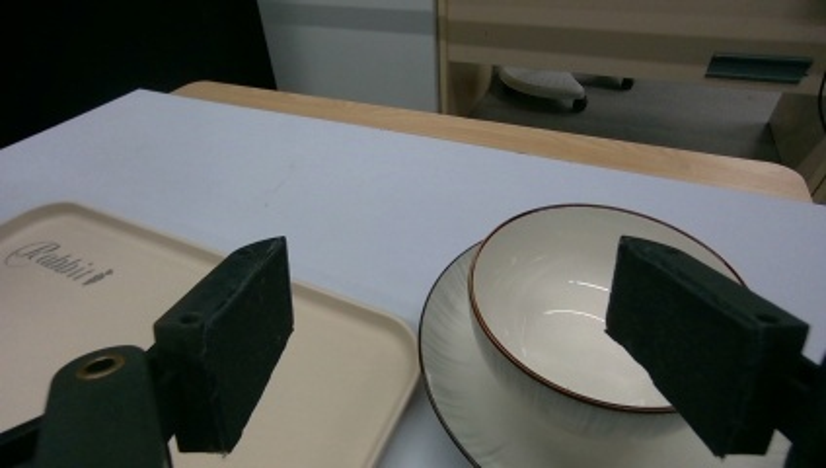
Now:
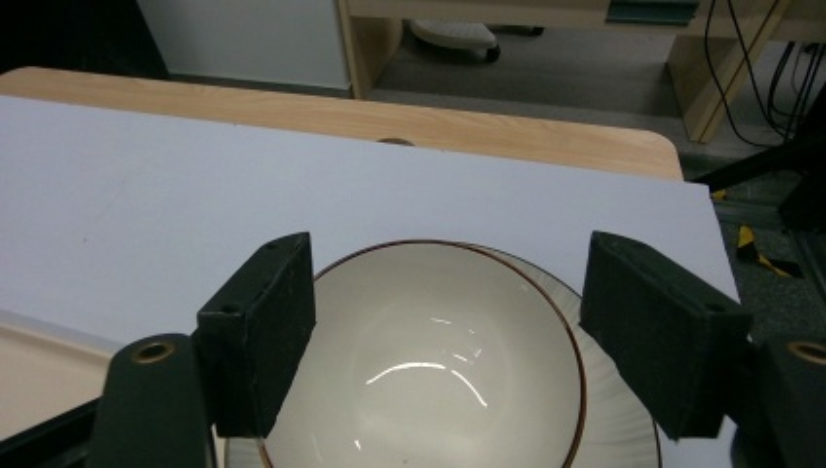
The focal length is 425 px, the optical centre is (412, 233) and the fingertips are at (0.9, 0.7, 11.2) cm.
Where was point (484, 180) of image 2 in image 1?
[612, 188]
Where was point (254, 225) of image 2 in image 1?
[404, 202]
